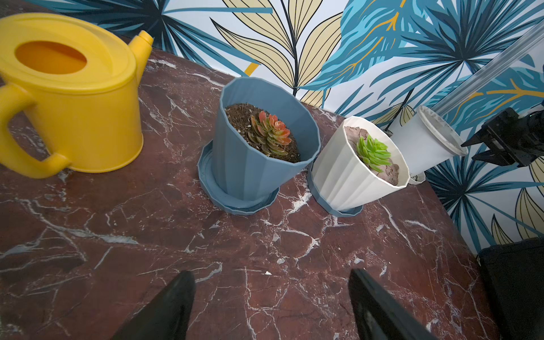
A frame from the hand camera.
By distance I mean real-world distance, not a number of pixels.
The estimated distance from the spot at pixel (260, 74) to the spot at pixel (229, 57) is 9 cm.
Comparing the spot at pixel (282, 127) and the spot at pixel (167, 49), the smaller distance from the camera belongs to the spot at pixel (282, 127).
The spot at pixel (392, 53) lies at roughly 52 cm from the camera.
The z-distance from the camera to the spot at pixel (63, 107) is 16 cm.
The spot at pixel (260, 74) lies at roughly 51 cm from the camera.
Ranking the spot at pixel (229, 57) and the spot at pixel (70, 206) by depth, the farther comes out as the spot at pixel (229, 57).
